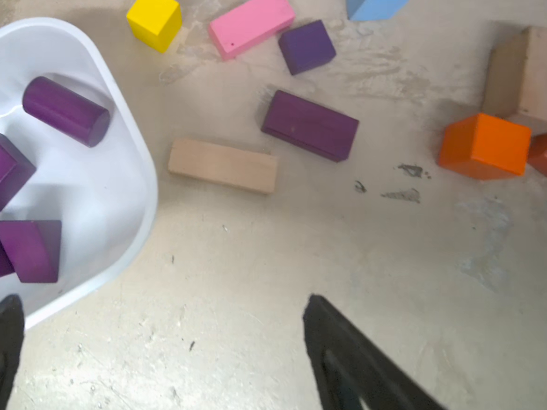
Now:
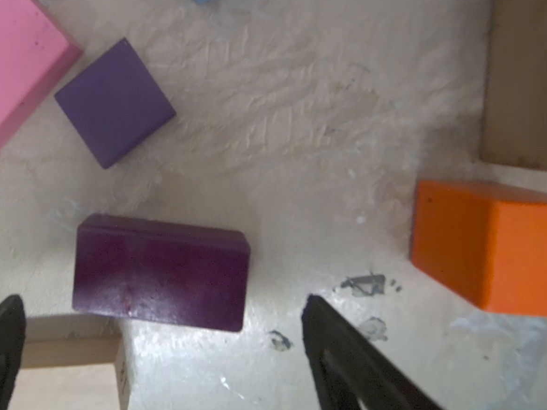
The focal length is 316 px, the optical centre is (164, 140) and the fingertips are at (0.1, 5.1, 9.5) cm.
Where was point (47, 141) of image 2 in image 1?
[261, 58]
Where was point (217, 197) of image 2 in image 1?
[341, 106]
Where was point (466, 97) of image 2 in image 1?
[474, 94]
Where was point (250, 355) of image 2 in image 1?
[342, 188]
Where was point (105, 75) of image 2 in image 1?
[308, 31]
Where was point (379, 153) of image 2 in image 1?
[427, 107]
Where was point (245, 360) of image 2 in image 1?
[339, 191]
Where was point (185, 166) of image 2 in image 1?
[327, 87]
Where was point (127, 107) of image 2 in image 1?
[314, 47]
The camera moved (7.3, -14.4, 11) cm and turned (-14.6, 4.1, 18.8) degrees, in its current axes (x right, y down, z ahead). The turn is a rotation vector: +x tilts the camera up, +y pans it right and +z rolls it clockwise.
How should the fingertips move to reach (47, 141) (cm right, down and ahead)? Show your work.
Match in image 1: (261, 58)
Lens distortion: small
Corrected for the turn = (261, 58) rotated by (14.6, -4.1, -18.8) degrees = (198, -60)
Shift in y = -60 − 141 = -201 px
Pixels from centre = -60 − 140 = -200 px
Depth = (focal length × move down − pixels from centre × move ahead) ÷ shift = (316 × (-14.4) − (-200) × 11) ÷ (-201) = (-4550.4 − (-2200)) ÷ (-201) = -2350.4 ÷ (-201) = 11.7 cm
Right of the camera = (x − centre x) × depth ÷ focal length = (47 − 164) × 11.7 ÷ 316 = -4.3 cm
Down from the camera = (y − centre y) × depth ÷ focal length = (141 − 140) × 11.7 ÷ 316 = 0.0 cm
Offset = (right, down, depth) − fingertips = (-4.3, 0.0, 11.7) − (0.1, 5.1, 9.5) = (-4.4, -5.1, 2.2) cm
Would the fingertips close on that exact spot? no
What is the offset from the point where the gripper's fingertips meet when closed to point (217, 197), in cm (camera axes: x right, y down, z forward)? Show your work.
Match in image 1: (341, 106)
Lens distortion: small
Corrected for the turn = (341, 106) rotated by (14.6, -4.1, -18.8) degrees = (292, -32)
Shift in y = -32 − 197 = -229 px
Pixels from centre = -32 − 140 = -172 px
Depth = (focal length × move down − pixels from centre × move ahead) ÷ shift = (316 × (-14.4) − (-172) × 11) ÷ (-229) = (-4550.4 − (-1892)) ÷ (-229) = -2658.4 ÷ (-229) = 11.6 cm
Right of the camera = (x − centre x) × depth ÷ focal length = (217 − 164) × 11.6 ÷ 316 = 1.9 cm
Down from the camera = (y − centre y) × depth ÷ focal length = (197 − 140) × 11.6 ÷ 316 = 2.1 cm
Offset = (right, down, depth) − fingertips = (1.9, 2.1, 11.6) − (0.1, 5.1, 9.5) = (1.8, -3.0, 2.1) cm
Would the fingertips close on that exact spot? no
